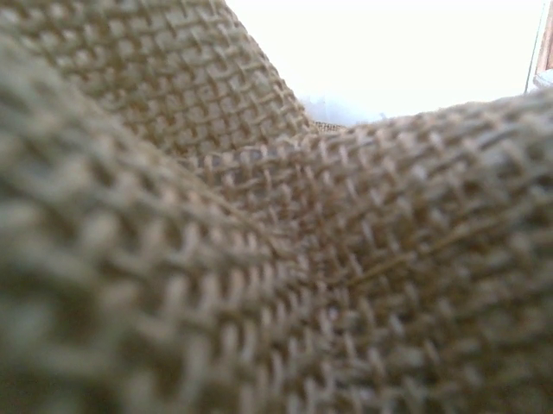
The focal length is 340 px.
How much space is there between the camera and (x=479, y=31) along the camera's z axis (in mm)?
223

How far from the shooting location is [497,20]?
22.3cm

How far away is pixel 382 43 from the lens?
0.222 meters

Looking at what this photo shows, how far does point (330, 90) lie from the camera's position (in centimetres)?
22.5

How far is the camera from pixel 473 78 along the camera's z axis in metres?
0.226

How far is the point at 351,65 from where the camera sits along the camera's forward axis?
223 millimetres

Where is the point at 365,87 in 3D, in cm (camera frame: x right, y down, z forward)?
(6.0, -8.2, 22.5)

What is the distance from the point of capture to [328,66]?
0.732 ft

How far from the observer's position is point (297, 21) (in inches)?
8.69

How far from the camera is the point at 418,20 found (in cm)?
22.2
